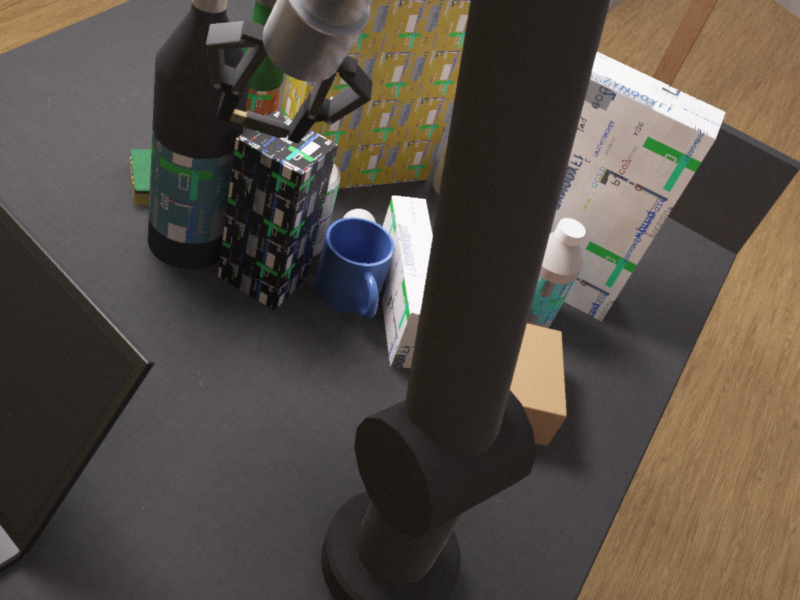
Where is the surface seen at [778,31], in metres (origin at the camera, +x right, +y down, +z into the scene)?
(1.576, -1.118, 3.549)

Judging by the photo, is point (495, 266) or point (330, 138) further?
point (330, 138)

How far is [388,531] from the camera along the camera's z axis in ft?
2.166

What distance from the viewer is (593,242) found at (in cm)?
98.0

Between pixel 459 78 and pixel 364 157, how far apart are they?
2.052ft

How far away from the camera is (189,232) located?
0.896m

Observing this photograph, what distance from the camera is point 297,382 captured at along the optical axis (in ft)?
2.851

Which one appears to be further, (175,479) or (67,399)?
(175,479)

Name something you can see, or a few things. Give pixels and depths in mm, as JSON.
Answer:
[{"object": "bottle", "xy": [190, 145], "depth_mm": 815}]

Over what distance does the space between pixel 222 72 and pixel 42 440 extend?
32.0 cm

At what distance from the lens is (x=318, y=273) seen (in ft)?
3.111

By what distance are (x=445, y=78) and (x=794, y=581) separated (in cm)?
128.7

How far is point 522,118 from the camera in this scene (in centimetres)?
43.3

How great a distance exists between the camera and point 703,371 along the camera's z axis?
2.040 m

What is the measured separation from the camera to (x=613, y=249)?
97.4cm

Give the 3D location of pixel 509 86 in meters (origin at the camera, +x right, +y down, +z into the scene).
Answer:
(0.055, -0.107, 0.426)

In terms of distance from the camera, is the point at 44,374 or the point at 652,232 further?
the point at 652,232

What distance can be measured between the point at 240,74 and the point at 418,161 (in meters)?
0.496
